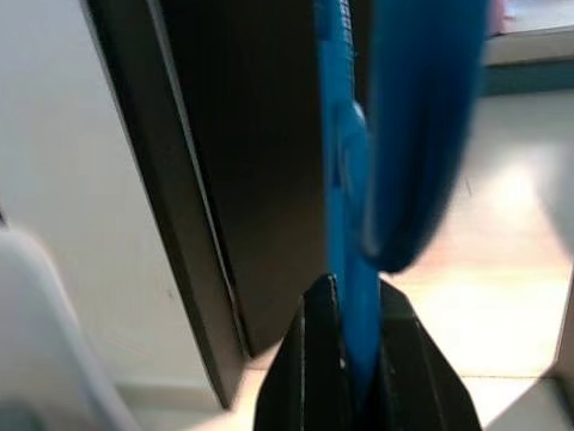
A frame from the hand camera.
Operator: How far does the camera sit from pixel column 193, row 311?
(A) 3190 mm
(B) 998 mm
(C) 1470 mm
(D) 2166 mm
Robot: (B)
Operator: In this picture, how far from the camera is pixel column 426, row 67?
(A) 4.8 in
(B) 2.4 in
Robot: (B)
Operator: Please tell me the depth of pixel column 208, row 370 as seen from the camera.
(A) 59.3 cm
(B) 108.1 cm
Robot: (B)
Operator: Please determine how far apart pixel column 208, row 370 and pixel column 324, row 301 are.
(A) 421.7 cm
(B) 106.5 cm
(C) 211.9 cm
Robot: (B)
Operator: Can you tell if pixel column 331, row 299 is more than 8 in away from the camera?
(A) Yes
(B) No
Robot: (B)
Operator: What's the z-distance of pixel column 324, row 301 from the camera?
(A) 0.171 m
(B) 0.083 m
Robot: (B)
